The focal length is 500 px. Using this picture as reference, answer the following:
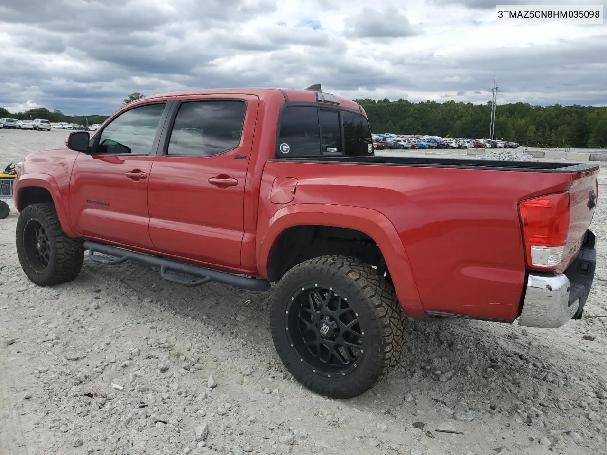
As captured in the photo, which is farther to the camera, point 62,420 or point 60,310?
point 60,310

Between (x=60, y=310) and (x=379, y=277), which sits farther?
(x=60, y=310)

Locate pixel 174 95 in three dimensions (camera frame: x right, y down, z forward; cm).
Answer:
(-105, -108, 406)

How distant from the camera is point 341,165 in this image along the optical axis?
298cm

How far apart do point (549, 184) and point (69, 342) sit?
353 cm

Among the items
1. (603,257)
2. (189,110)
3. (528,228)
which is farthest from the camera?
(603,257)

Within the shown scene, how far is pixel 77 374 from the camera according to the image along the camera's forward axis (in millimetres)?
3377

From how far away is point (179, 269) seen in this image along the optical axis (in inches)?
155

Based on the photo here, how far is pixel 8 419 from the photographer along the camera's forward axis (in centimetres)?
291

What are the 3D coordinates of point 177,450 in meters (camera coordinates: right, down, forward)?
(-0.68, 1.20, 2.66)

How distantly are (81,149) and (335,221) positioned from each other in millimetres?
2704

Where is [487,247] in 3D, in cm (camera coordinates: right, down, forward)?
(93, 10, 251)

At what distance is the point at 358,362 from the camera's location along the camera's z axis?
298 cm

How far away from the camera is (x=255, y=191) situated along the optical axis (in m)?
3.35

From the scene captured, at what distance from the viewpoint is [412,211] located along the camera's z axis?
8.77ft

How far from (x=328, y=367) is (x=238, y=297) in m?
1.82

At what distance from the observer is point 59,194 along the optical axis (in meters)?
4.77

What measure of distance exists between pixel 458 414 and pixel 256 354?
1.50m

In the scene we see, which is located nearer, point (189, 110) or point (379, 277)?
point (379, 277)

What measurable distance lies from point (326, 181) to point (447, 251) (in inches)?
33.2

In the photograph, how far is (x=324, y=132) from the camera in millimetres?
4012

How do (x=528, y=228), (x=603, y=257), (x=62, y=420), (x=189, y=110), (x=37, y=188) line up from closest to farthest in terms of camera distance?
(x=528, y=228)
(x=62, y=420)
(x=189, y=110)
(x=37, y=188)
(x=603, y=257)

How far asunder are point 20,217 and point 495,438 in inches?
193
